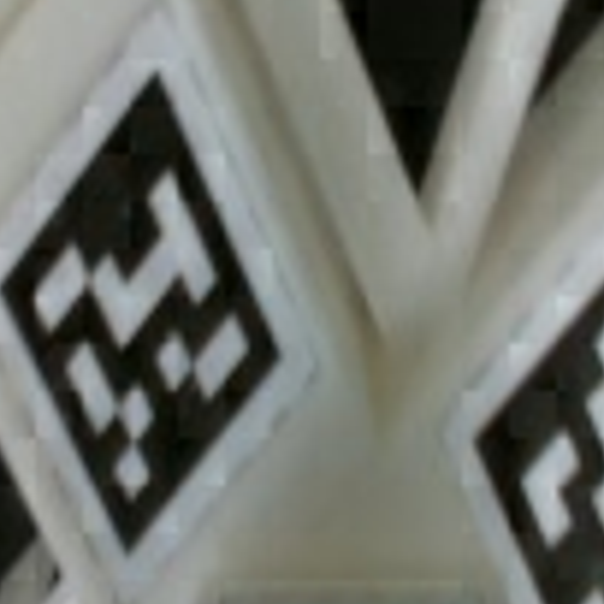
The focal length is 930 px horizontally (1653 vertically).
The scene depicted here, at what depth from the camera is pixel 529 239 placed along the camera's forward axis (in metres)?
0.095

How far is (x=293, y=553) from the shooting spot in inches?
3.75

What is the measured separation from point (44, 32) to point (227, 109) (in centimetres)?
1.8

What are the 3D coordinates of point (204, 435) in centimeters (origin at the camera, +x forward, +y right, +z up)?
(9.4, -1.0, -0.8)

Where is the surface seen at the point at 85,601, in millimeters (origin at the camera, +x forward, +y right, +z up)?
(96, -22, -17)

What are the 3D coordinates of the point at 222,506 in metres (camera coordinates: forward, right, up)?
(0.094, -0.008, -0.012)

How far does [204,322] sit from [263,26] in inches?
0.72

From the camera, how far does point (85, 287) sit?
0.092 m

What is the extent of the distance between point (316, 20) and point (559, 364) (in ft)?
0.102

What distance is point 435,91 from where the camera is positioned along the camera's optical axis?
17.8 cm

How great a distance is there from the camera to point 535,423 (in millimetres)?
94

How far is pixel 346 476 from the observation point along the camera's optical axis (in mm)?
94

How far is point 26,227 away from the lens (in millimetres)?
91

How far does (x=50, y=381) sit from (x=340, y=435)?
0.029 metres

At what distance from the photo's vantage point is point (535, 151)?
0.105m

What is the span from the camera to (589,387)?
0.093m
